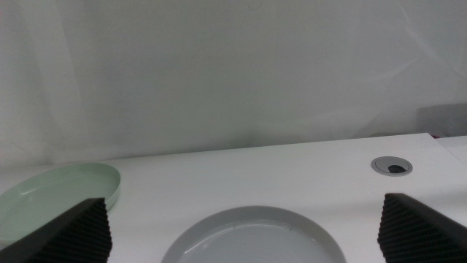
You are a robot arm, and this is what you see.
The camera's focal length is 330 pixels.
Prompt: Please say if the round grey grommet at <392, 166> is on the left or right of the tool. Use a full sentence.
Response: To bring the tool in line with the round grey grommet at <392, 166>, nudge it right.

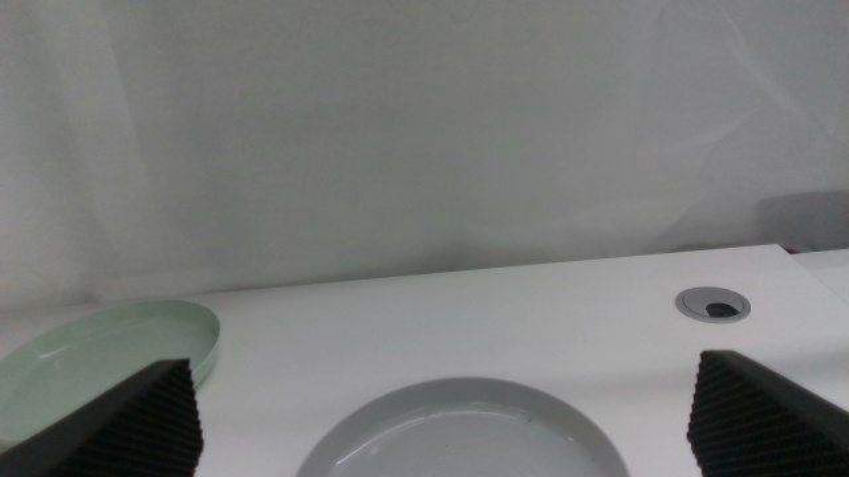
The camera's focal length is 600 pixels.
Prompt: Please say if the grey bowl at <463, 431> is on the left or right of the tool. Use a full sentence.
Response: To bring the tool in line with the grey bowl at <463, 431>, nudge it right.

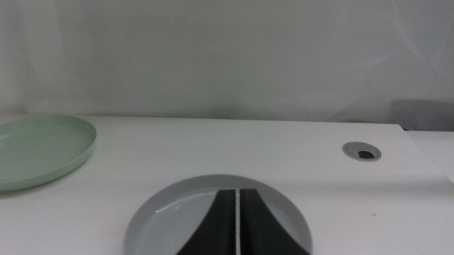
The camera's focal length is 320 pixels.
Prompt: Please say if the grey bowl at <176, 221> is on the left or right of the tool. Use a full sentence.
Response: To bring the tool in line with the grey bowl at <176, 221>, nudge it left.

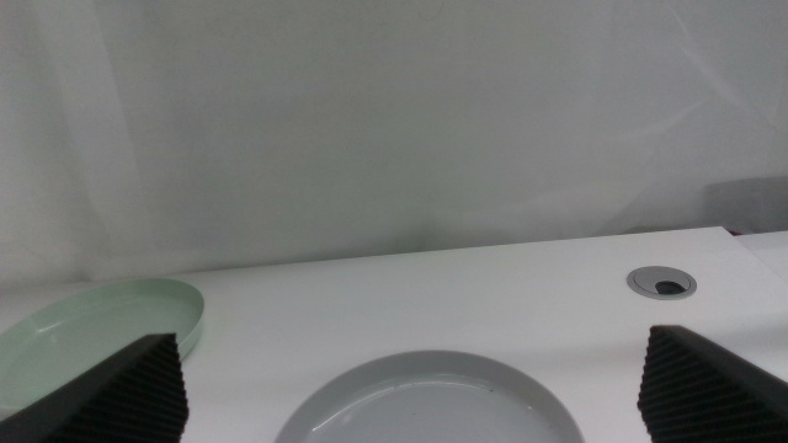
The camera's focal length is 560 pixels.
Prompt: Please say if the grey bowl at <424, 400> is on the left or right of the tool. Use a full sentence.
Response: To bring the tool in line with the grey bowl at <424, 400>, nudge it right.

